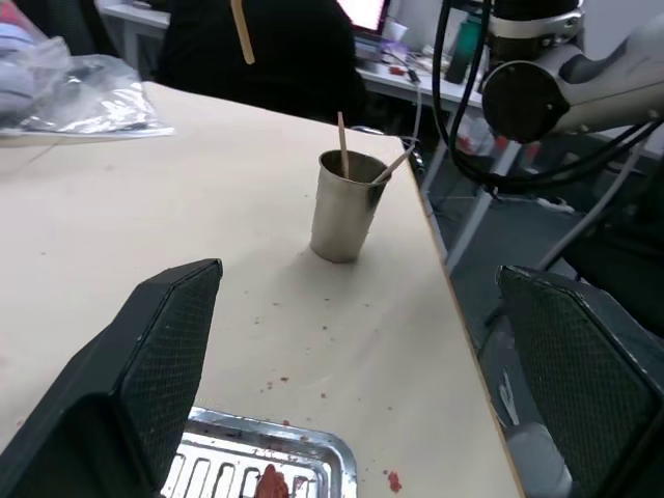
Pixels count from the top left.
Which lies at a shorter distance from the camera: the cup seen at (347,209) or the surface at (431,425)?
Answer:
The surface at (431,425).
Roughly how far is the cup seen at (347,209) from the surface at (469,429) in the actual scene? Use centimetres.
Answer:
Roughly 18.1 centimetres.
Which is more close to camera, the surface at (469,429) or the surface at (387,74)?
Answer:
The surface at (469,429).
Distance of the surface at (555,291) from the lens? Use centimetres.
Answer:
Roughly 8.0 centimetres.
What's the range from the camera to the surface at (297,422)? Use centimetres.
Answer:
Roughly 23.2 centimetres.
